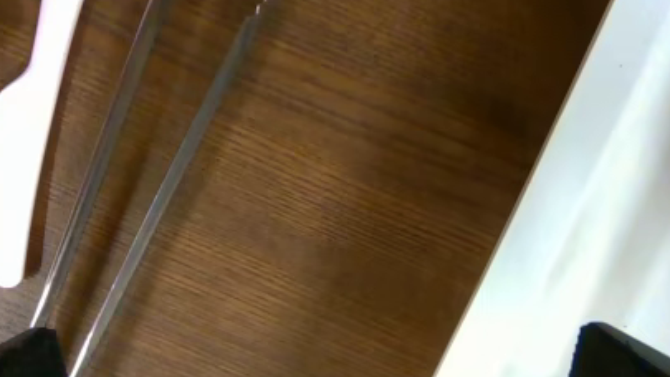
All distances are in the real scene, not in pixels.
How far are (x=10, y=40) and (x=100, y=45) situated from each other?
0.033 m

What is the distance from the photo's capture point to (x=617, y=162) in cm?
20.4

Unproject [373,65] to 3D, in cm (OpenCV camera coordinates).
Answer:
(1.4, -4.6, 19.7)

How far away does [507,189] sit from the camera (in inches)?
8.06

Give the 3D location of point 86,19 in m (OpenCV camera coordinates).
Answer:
(-0.091, -0.062, 0.191)

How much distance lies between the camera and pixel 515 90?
0.200m

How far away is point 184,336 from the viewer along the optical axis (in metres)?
0.207

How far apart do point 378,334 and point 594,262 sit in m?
0.088

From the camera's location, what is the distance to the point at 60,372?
9.6cm

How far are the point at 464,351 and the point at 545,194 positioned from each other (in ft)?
0.167

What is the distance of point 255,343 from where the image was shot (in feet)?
0.684

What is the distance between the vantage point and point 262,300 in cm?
20.7

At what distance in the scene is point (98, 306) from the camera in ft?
0.671

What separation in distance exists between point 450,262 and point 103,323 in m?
0.135

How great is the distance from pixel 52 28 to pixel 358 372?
0.172 meters

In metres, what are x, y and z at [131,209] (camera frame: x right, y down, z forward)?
(-0.076, 0.008, 0.200)

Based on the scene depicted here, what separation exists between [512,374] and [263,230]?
4.38 inches

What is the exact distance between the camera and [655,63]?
0.200 meters
